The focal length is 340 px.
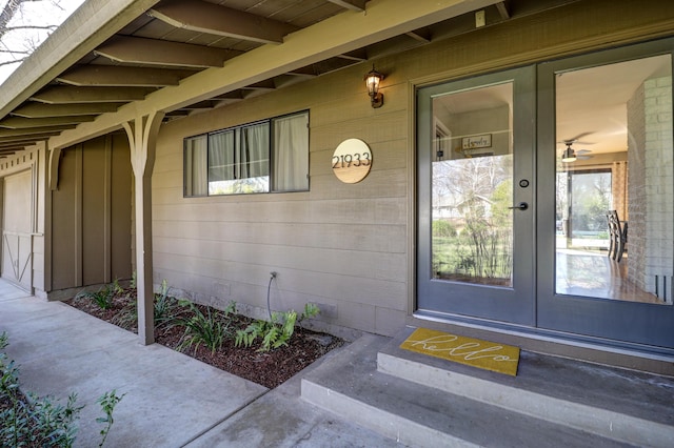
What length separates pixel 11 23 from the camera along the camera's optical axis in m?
6.95

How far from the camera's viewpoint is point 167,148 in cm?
541

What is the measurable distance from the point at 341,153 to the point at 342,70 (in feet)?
2.72

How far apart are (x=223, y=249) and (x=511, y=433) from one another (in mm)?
3773

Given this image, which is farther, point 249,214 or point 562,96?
point 249,214

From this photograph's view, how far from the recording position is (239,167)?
14.6 ft

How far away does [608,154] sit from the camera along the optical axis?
8.88 feet

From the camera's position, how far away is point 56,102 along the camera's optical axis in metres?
3.16

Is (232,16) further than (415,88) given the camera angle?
No

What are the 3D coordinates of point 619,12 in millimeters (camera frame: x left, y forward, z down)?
(-1814, 2205, -1362)

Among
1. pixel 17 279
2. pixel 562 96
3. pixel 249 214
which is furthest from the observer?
pixel 17 279

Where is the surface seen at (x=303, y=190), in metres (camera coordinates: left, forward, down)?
(0.36, 3.74, -0.36)

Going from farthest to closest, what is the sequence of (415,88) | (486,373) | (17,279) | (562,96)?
(17,279), (415,88), (562,96), (486,373)

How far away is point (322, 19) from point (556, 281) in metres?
2.42

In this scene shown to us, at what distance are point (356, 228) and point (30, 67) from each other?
289 centimetres

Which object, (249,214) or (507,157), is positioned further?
(249,214)

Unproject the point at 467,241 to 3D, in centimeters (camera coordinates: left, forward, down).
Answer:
(-109, 289, 15)

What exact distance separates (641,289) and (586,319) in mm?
401

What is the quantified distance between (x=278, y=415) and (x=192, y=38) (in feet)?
8.89

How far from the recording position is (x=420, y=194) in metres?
2.98

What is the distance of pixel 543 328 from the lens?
247cm

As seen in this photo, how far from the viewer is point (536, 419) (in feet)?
6.15

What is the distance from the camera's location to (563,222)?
8.21 ft
